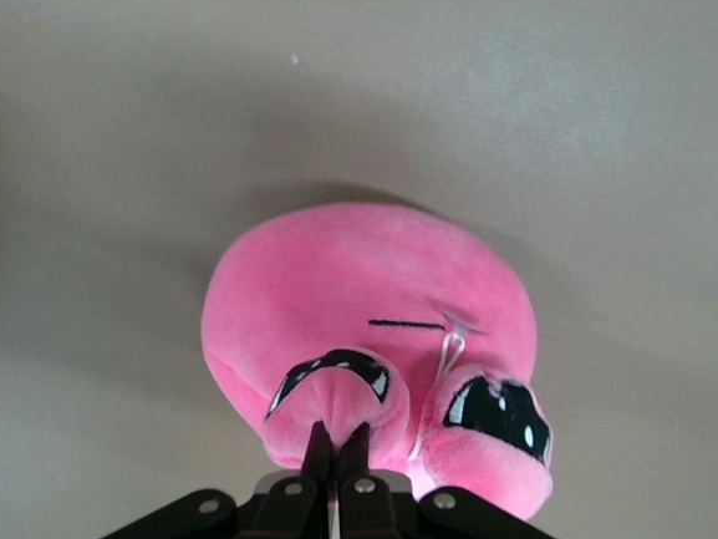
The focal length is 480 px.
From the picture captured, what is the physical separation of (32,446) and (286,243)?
1.060 feet

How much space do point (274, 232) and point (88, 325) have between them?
18.2 centimetres

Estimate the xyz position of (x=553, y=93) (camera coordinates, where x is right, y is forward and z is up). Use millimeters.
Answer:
(119, 290, 107)

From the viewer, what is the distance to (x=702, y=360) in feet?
1.097

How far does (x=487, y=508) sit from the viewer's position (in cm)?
10.5

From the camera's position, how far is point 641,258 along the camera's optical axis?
316mm

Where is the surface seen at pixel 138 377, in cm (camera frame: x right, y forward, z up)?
(-17.7, 39.1, -8.7)

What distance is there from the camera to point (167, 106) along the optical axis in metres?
0.318

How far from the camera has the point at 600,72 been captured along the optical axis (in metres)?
0.284

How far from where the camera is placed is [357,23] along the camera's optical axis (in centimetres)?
29.0

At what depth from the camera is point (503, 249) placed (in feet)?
1.064

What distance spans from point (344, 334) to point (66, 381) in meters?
0.297

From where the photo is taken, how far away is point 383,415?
6.25 inches

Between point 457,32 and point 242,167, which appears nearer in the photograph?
point 457,32

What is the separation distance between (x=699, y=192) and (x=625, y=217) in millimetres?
47

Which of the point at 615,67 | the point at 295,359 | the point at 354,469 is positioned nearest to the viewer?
the point at 354,469

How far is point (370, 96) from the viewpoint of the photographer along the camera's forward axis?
303 millimetres

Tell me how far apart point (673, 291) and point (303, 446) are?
0.290 metres

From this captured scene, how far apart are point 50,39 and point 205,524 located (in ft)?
1.097

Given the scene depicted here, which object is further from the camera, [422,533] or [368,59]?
[368,59]

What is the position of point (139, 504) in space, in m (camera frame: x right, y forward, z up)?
(-0.198, 0.436, -0.213)

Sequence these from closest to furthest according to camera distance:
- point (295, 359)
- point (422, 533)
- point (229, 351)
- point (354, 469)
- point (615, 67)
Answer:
1. point (422, 533)
2. point (354, 469)
3. point (295, 359)
4. point (229, 351)
5. point (615, 67)

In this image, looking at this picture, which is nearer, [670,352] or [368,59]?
[368,59]
